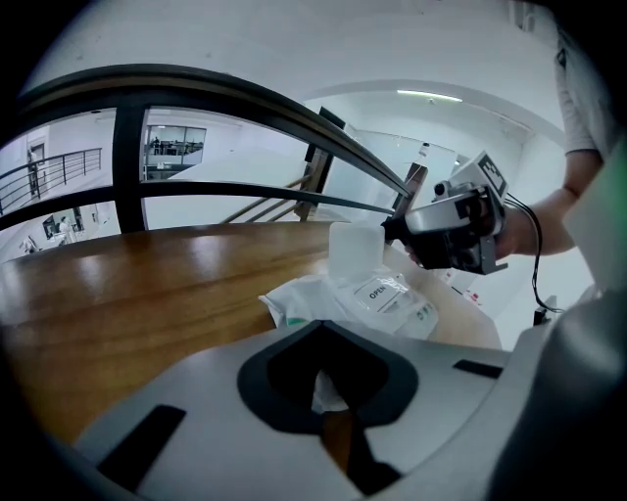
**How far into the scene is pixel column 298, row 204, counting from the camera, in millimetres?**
approx. 2345 mm

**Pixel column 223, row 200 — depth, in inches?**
approx. 60.8 in

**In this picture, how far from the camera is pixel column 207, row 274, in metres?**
approx. 0.153 m

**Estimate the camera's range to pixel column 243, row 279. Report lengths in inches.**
approx. 6.6 in

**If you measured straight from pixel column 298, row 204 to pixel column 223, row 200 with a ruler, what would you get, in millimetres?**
approx. 1142 mm

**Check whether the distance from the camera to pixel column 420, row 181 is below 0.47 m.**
no

